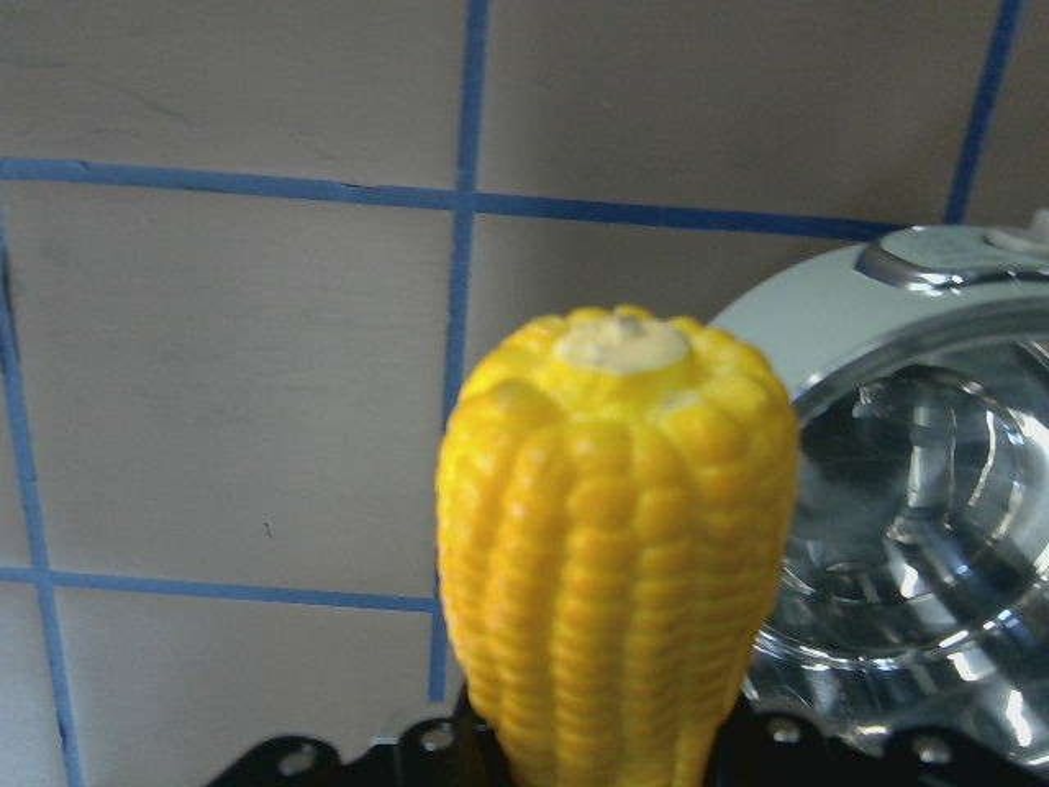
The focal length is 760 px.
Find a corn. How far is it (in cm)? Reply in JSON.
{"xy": [617, 468], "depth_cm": 9.2}
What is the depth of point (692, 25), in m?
0.345
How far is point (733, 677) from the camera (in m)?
0.111
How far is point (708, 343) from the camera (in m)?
0.109
